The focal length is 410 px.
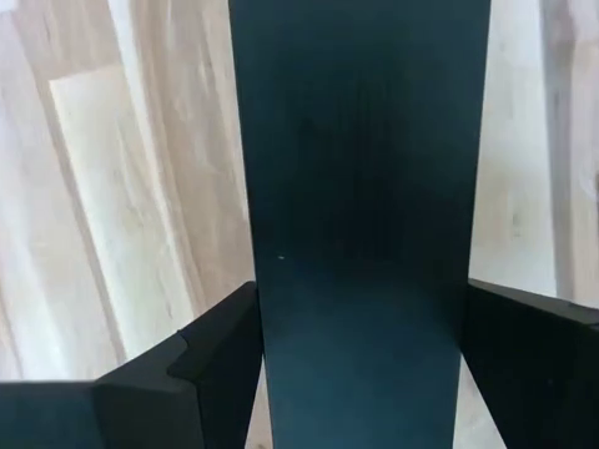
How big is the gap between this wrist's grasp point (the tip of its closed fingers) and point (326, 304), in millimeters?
19

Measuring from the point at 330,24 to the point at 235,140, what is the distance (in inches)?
4.71

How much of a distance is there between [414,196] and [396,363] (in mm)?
41

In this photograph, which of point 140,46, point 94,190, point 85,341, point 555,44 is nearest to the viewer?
point 555,44

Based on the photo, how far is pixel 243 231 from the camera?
7.76 inches

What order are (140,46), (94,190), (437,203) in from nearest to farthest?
(437,203) → (140,46) → (94,190)

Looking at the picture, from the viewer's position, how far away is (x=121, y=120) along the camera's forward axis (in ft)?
0.656

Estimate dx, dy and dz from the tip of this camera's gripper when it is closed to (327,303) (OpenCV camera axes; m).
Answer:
(-0.008, -0.002, -0.017)

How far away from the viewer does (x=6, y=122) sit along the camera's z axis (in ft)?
0.710

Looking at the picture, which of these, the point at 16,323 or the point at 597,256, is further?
the point at 16,323

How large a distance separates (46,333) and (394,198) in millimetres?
242

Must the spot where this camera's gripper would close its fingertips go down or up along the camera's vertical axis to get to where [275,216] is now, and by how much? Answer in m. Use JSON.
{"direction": "up", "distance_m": 0.021}

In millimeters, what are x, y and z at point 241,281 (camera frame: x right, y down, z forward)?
(-29, 28, 203)

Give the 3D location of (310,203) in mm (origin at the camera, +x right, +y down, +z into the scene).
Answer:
(2, -4, 85)

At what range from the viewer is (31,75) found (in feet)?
0.678

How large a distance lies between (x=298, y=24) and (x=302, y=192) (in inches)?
1.25

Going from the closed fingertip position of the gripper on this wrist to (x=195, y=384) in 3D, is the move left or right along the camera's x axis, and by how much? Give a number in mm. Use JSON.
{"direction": "left", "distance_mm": 30}

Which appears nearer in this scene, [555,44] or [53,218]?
[555,44]

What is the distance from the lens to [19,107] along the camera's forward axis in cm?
21.3

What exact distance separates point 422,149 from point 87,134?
0.605ft

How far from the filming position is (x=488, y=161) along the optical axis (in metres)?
0.164

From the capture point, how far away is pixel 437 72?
0.248ft

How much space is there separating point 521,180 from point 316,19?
126 millimetres

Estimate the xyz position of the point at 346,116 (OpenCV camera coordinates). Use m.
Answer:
(0.009, -0.021, 0.079)

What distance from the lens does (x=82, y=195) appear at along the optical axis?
0.705ft

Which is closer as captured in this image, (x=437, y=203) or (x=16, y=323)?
(x=437, y=203)

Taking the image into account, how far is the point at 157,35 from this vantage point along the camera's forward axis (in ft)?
0.612
